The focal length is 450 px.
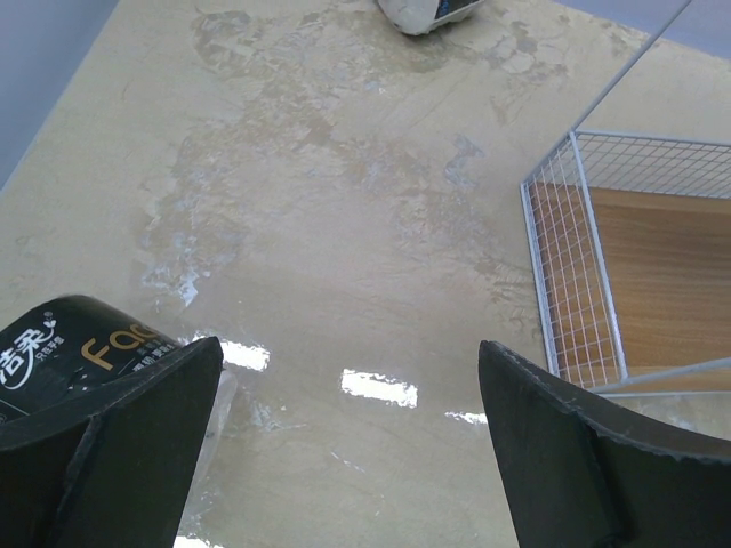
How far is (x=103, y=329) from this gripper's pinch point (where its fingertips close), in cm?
15.9

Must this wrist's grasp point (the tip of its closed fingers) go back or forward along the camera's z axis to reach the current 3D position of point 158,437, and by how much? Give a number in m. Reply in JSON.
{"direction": "back", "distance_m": 0.045}

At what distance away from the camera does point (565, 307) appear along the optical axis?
1.215ft

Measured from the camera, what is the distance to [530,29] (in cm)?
49.9

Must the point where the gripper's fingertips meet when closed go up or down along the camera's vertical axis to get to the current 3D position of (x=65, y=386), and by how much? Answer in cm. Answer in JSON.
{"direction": "down", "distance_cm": 2.7}

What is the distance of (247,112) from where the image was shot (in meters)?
0.395

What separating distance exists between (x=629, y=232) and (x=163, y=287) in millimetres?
406

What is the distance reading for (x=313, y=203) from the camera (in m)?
0.375

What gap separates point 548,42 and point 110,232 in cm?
48.7

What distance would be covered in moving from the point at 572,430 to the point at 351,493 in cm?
25.8

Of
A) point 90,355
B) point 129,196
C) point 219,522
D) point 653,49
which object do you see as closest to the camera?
point 90,355

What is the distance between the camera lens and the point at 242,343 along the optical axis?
32.7 cm

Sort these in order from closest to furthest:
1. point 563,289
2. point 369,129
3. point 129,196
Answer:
point 129,196 < point 563,289 < point 369,129

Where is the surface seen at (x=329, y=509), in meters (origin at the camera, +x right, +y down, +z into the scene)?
(-0.029, 0.157, 0.300)

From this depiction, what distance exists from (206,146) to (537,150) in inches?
12.28

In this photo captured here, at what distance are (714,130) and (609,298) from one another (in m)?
0.351

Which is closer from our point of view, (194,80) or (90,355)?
(90,355)

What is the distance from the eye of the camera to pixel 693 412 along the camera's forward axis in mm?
373

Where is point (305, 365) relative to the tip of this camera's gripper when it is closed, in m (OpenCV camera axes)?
(-0.042, 0.041, 0.181)

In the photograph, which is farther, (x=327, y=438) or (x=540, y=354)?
(x=540, y=354)

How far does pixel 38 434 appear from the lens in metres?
0.072

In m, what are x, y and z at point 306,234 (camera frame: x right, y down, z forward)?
(-0.054, -0.035, 0.364)

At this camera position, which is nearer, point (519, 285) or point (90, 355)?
point (90, 355)

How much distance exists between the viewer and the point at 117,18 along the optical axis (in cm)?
40.5

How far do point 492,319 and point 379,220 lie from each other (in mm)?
126

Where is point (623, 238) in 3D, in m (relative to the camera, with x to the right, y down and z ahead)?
(0.231, -0.037, 0.407)

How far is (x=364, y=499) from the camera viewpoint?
0.306 meters
